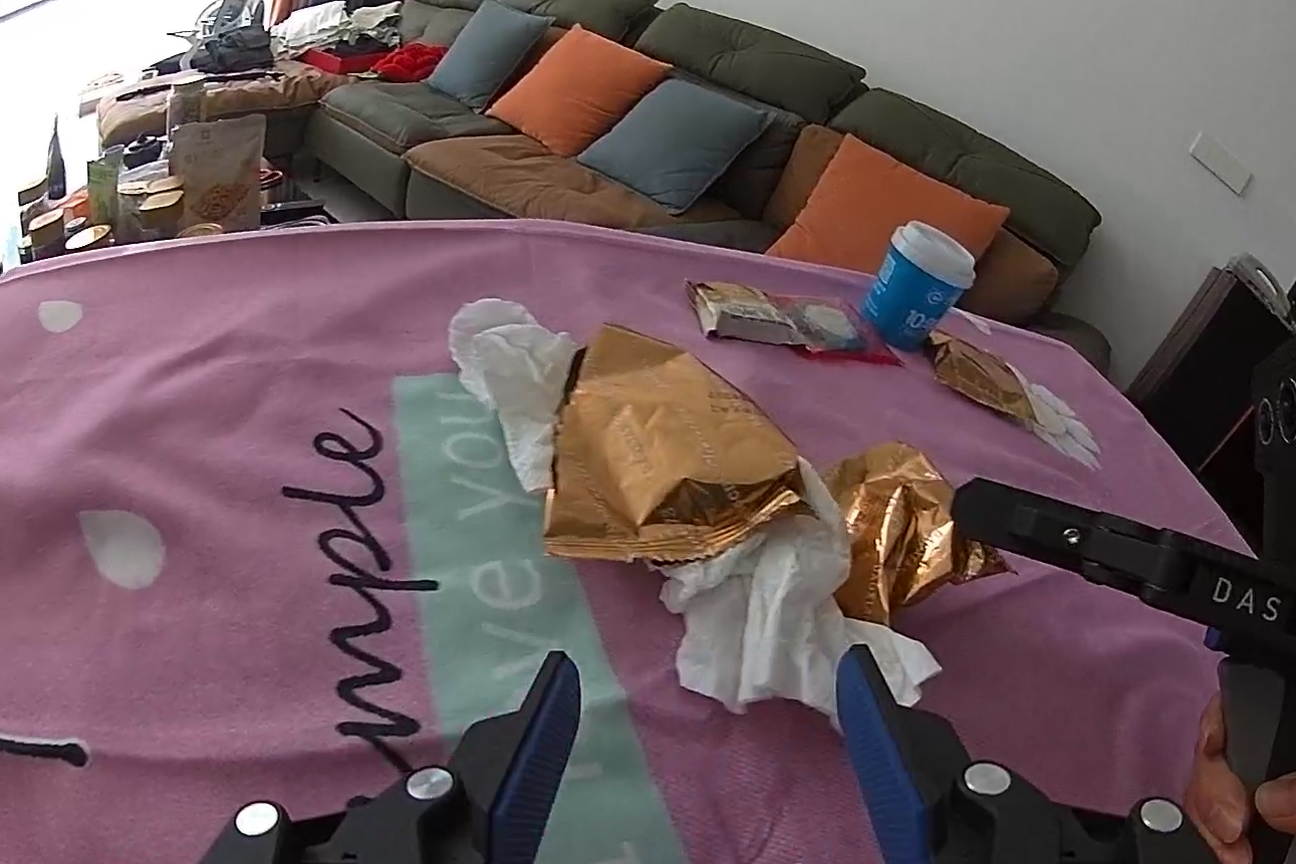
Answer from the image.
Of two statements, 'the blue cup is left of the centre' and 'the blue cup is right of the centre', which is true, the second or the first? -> the second
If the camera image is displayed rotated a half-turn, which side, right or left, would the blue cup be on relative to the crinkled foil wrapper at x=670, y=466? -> left
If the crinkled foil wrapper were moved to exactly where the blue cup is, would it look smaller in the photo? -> yes
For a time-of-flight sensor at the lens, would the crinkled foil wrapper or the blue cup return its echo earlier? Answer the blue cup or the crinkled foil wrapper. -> the crinkled foil wrapper
